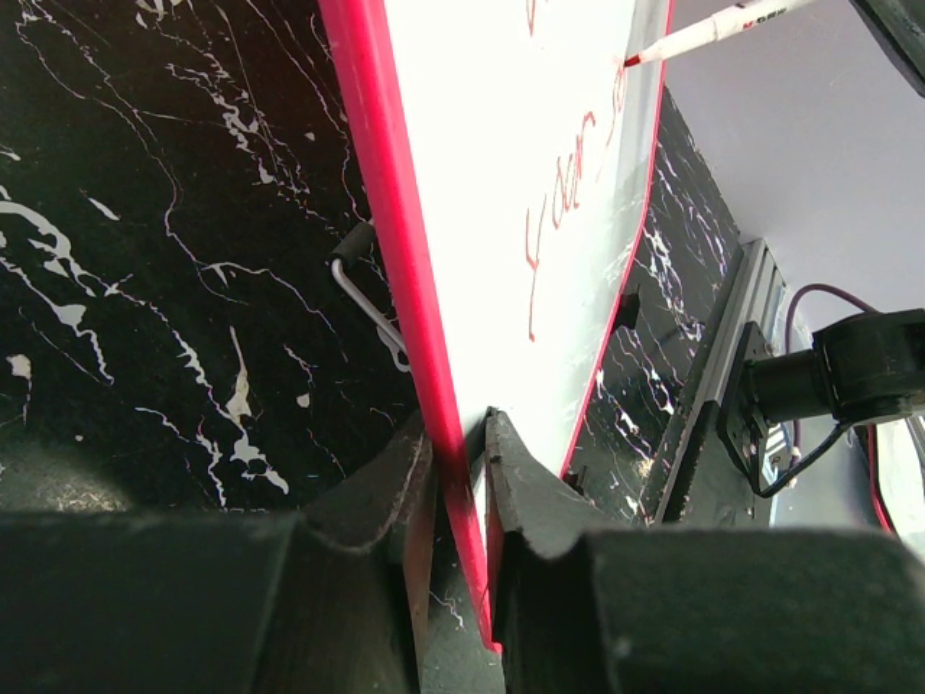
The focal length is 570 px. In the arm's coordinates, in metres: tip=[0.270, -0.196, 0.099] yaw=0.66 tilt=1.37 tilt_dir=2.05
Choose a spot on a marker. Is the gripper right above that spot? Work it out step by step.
Marker: at (701, 36)
Spot straight below the gripper: (293, 477)
Offset right in the picture ≈ 0.074 m
Offset up in the picture ≈ 0.163 m
Picture right, in the arm's axes = (cos(yaw), sin(yaw)) = (cos(0.66), sin(0.66)) = (0.790, 0.613)
Picture up, in the arm's axes = (-sin(yaw), cos(yaw)) = (-0.613, 0.790)
Move = offset right × picture right + offset up × picture up = 0.074 × (0.790, 0.613) + 0.163 × (-0.613, 0.790) = (-0.041, 0.174) m
New position = tip + move = (0.270, -0.196) + (-0.041, 0.174) = (0.229, -0.022) m
Length of the move = √((-0.041)² + 0.174²) = 0.179 m
Lined up (within 0.02 m)? 0.179 ≥ 0.02, so no
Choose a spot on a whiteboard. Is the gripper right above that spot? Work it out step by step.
Whiteboard: at (502, 126)
Spot straight below the gripper: (293, 477)
Offset right in the picture ≈ -0.032 m (as if seen from straight overhead; perspective puts the point's pixel right of the landing spot)
Offset up in the picture ≈ 0.047 m
Picture right, in the arm's axes = (cos(yaw), sin(yaw)) = (cos(0.66), sin(0.66)) = (0.790, 0.613)
Picture up, in the arm's axes = (-sin(yaw), cos(yaw)) = (-0.613, 0.790)
Move = offset right × picture right + offset up × picture up = -0.032 × (0.790, 0.613) + 0.047 × (-0.613, 0.790) = (-0.054, 0.018) m
New position = tip + move = (0.270, -0.196) + (-0.054, 0.018) = (0.216, -0.178) m
Length of the move = √((-0.054)² + 0.018²) = 0.057 m
Lined up (within 0.02 m)? 0.057 ≥ 0.02, so no
